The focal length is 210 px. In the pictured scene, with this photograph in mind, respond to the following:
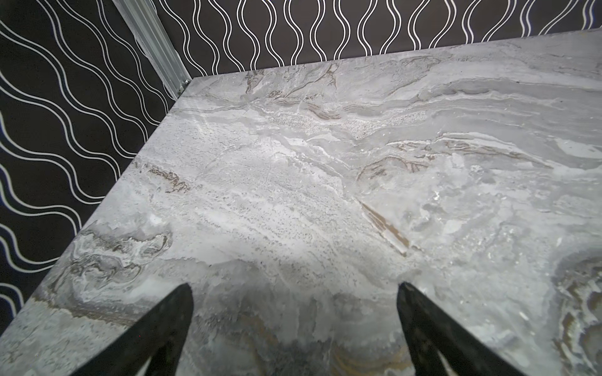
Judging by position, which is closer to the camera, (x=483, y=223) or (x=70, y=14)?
(x=483, y=223)

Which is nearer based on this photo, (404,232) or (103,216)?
(404,232)

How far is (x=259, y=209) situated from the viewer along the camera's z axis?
0.193 m

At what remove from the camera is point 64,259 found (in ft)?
0.627

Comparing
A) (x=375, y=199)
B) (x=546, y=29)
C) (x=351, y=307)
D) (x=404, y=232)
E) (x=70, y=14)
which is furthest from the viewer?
(x=546, y=29)

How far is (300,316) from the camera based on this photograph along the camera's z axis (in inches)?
5.37

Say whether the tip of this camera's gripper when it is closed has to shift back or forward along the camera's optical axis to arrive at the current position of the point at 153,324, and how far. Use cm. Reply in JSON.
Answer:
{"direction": "back", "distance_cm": 2.3}

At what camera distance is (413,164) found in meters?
0.199

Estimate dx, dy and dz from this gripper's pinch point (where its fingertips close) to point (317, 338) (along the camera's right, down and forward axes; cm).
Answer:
(1.2, 3.9, 3.4)

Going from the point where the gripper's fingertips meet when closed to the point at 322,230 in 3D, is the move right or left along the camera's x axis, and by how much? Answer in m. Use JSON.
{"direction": "right", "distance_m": 0.021}

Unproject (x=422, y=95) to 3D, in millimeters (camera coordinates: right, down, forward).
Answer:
(156, -100, 263)

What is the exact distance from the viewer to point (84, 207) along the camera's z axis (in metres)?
0.267

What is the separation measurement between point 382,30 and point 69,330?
510mm

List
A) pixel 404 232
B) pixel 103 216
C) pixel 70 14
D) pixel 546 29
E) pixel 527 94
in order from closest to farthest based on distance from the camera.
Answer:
pixel 404 232, pixel 103 216, pixel 527 94, pixel 70 14, pixel 546 29

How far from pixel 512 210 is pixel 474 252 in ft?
0.163

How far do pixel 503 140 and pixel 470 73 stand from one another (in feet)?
0.421

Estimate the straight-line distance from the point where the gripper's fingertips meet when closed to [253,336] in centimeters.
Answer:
6.3

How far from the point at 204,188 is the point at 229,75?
252 millimetres

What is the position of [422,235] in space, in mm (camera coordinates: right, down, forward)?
(93, 38, 157)

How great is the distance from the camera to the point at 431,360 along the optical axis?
0.078 metres

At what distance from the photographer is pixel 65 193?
25.2cm

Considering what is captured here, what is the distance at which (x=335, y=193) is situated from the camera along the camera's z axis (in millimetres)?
192

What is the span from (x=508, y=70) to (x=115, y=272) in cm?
47.9

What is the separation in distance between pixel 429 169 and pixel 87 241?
326mm

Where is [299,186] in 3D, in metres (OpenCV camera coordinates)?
(0.001, 0.005, 0.202)

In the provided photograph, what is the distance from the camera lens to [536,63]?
0.271 m

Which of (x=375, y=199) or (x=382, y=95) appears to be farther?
(x=382, y=95)
